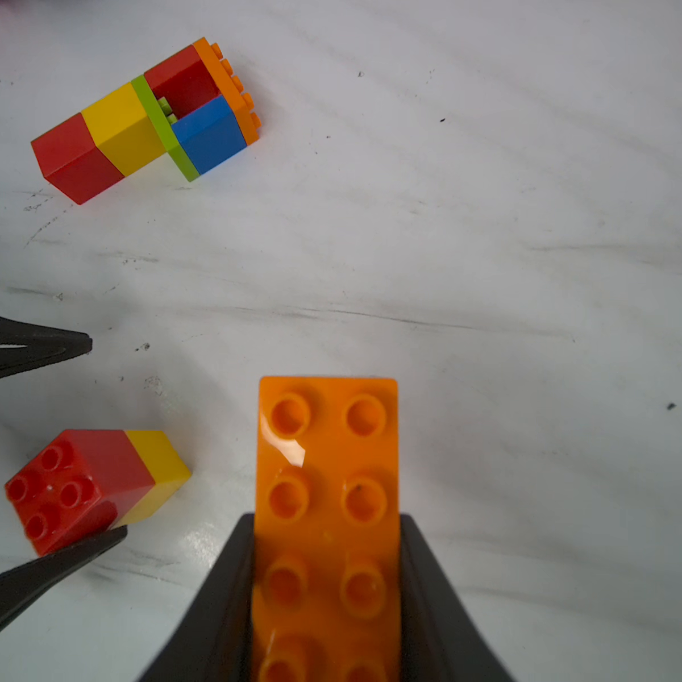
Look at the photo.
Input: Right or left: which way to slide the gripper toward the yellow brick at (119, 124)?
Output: Left.
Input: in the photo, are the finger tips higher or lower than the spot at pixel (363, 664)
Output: Higher.
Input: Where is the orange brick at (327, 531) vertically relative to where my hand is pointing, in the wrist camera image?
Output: 0.02 m up.
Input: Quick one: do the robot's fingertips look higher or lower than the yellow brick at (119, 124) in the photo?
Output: Lower.
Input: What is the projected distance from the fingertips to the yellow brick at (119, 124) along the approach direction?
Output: Approximately 0.21 m.
